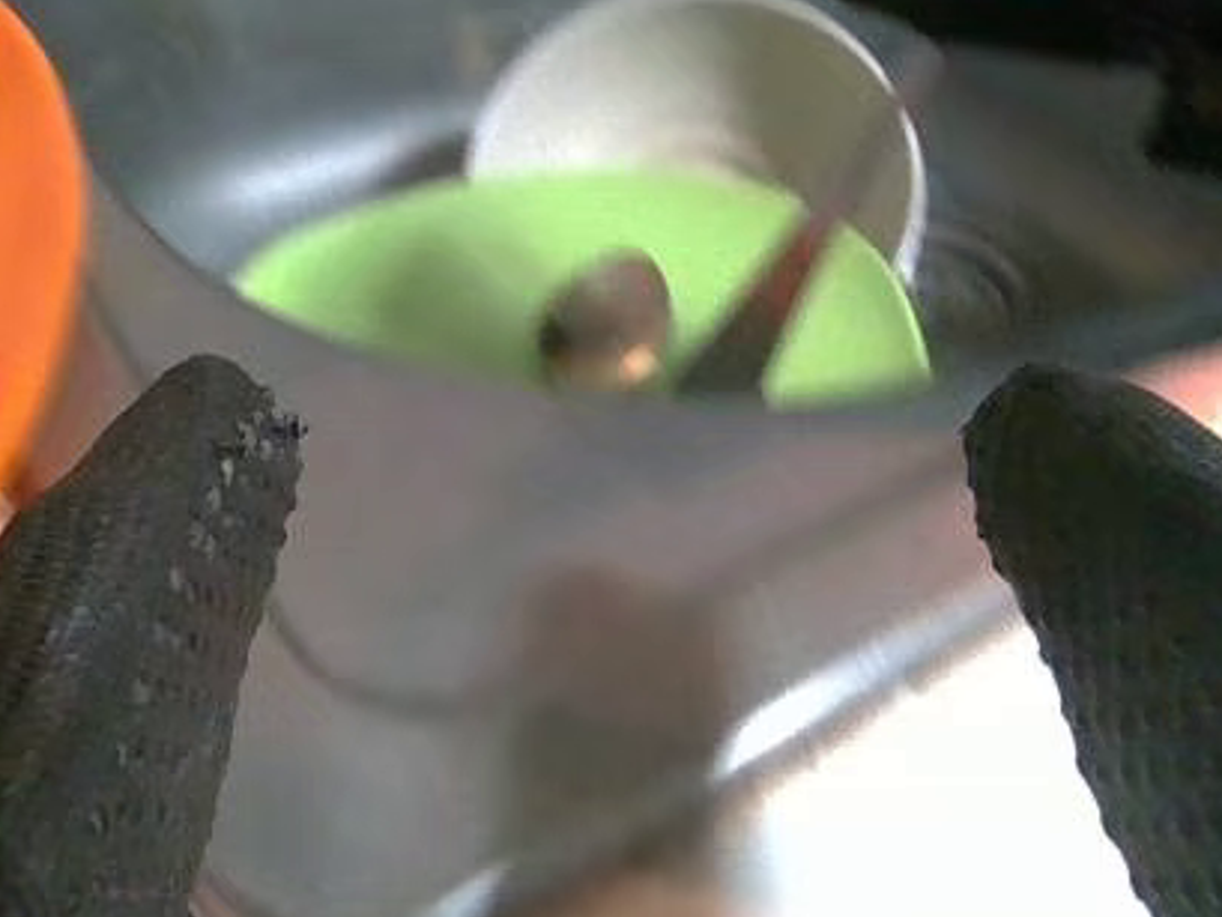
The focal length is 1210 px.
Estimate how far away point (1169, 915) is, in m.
0.075
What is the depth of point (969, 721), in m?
0.142
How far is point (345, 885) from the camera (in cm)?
11.7
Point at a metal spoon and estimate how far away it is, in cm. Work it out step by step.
Pixel: (605, 327)
Edge pixels: (542, 319), (670, 319)
Size in pixels = 670 - 542 = 128 px
True size: about 4.3 cm
Depth = focal length * true size / size in pixels = 1210 * 4.3 / 128 = 40.6 cm
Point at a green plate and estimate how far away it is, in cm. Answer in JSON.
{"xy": [440, 276], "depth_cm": 42.0}
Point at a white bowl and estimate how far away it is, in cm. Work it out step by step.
Pixel: (697, 73)
Edge pixels: (518, 56), (919, 151)
Size in pixels = sqrt((919 - 518)^2 + (151 - 56)^2) = 412 px
True size: about 15.1 cm
Depth = focal length * true size / size in pixels = 1210 * 15.1 / 412 = 44.3 cm
